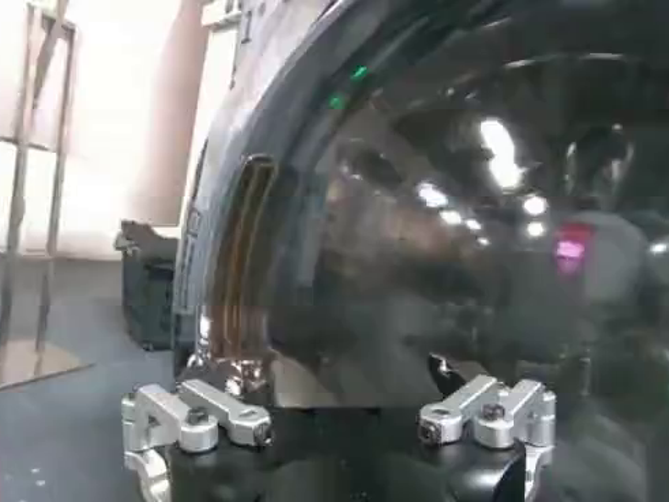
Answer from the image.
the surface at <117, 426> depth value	42.2 in
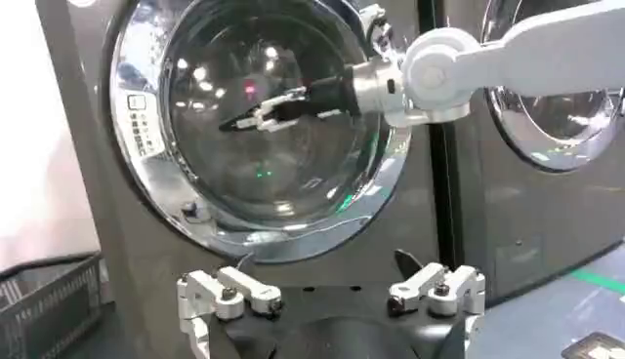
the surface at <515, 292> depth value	31.2 in
